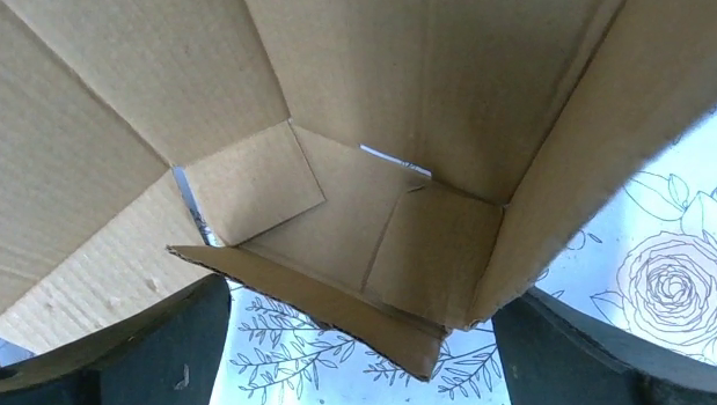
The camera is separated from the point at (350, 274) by 177 millimeters.
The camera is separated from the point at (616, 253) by 174 millimeters.
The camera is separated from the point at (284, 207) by 185 millimeters.
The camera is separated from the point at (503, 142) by 138 millimeters.
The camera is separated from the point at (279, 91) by 169 millimeters.
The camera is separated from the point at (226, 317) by 146 millimeters.
